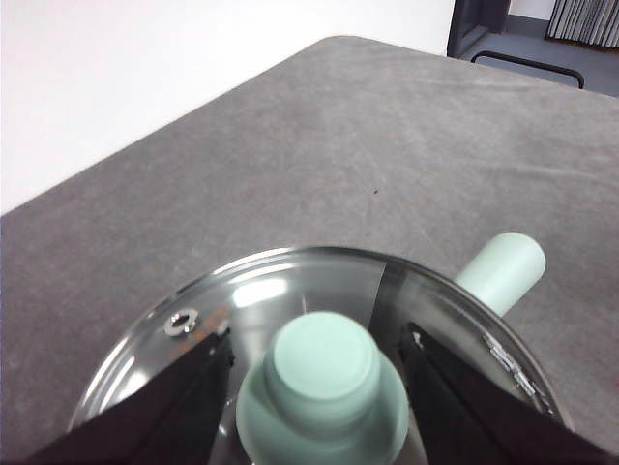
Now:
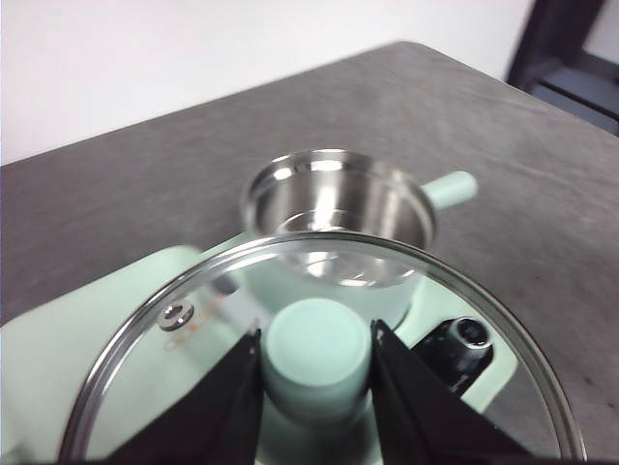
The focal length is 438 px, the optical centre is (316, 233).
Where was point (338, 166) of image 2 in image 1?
[284, 284]
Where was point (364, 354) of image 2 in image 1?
moved
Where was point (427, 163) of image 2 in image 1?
[409, 192]
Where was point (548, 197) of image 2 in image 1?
[583, 204]
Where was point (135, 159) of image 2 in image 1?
out of view
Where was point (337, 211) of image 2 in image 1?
hidden
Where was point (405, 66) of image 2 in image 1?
[342, 66]
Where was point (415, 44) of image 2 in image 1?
[345, 36]
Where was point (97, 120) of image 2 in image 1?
out of view
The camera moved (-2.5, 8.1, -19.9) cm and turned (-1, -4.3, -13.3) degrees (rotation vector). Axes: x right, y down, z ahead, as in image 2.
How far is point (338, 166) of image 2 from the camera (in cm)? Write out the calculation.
Match in image 1: (284, 284)
Lens distortion: small
Without the rotation = (284, 284) rotated by (1, 4.3, 13.3) degrees = (307, 271)
Disparity in y = 271 − 166 = 105 px
Pixels from centre = 271 − 233 = 38 px
Depth = (focal length × move down − pixels from centre × move ahead) / disparity = (438 × 8.1 − 38 × (-19.9)) / 105 = (3547.8 − (-756.2)) / 105 = 4304 / 105 = 41.0 cm
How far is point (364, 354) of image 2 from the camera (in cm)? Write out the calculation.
Match in image 1: it moved, so can't triangulate
Estimated depth ≈ 10.8 cm
